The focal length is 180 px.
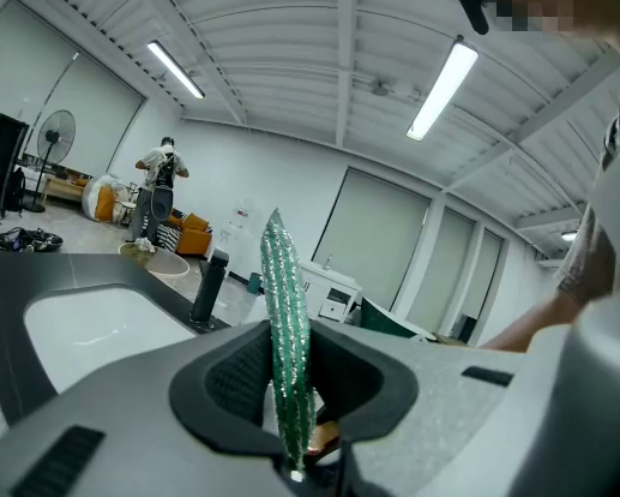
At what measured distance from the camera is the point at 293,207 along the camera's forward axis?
294.5cm

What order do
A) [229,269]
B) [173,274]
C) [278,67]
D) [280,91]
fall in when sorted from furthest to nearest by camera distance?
[229,269] → [280,91] → [278,67] → [173,274]

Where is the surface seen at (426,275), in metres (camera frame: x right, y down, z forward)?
(1.952, 0.470, 2.819)

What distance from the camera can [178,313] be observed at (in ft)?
1.23

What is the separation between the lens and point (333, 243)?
9.726 ft

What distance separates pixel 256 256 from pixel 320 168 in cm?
185.7

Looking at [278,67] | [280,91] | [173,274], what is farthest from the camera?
[280,91]

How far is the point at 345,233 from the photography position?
296.0 centimetres

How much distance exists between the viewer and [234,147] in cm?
298.9

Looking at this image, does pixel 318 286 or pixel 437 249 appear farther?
pixel 437 249

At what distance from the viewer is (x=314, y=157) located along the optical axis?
115.81 inches

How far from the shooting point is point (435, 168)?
249.3 centimetres

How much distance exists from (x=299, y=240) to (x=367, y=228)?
3.758 feet

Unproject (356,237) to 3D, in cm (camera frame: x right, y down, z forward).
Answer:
(77.0, -18.3, 295.4)

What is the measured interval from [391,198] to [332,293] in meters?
1.89

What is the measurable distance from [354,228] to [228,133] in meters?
3.07

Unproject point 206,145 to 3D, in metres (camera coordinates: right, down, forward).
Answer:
(-2.088, -2.108, 3.005)

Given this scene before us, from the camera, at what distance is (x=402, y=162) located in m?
2.60

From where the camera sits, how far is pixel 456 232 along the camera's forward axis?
9.158ft

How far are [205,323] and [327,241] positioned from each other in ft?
8.69

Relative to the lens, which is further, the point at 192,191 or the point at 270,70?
the point at 192,191

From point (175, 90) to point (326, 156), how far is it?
3334 mm

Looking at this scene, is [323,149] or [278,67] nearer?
[278,67]
